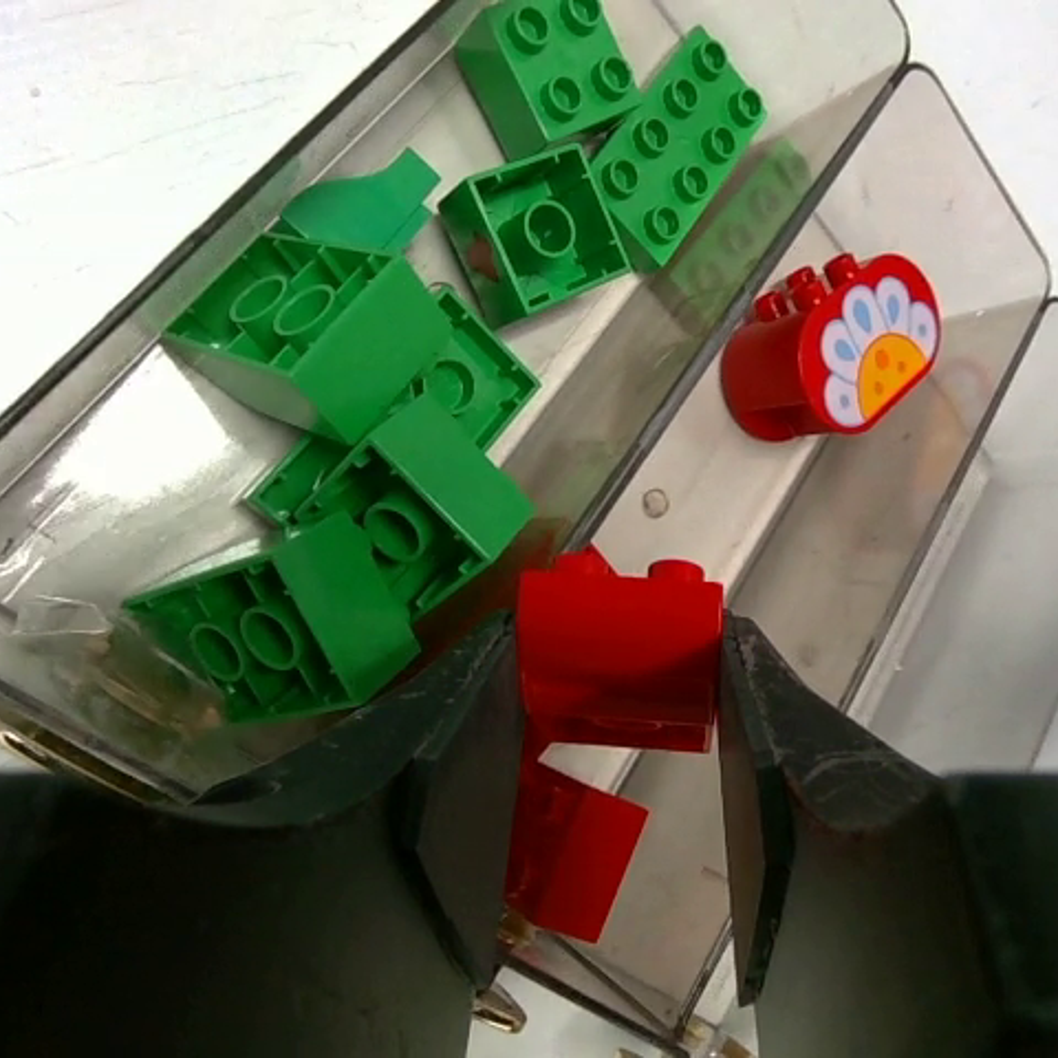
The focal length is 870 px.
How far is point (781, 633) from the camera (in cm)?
24.0
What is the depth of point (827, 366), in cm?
23.4
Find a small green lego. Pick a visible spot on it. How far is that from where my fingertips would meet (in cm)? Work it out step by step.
Where the fingertips would meet: pixel (622, 634), depth ≈ 14.9 cm
Small green lego: pixel (545, 67), depth ≈ 19.9 cm
Ahead = object depth - fingertip depth = 19.9 - 14.9 = 5.0 cm
Right of the fingertips ≈ -2.0 cm
Down from the fingertips ≈ -12.6 cm
Straight-line distance = √(ahead² + right² + down²) = √(5.0² + (-2.0)² + (-12.6)²) = 13.7 cm
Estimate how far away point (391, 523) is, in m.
0.167
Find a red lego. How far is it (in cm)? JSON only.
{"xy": [618, 651], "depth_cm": 13.4}
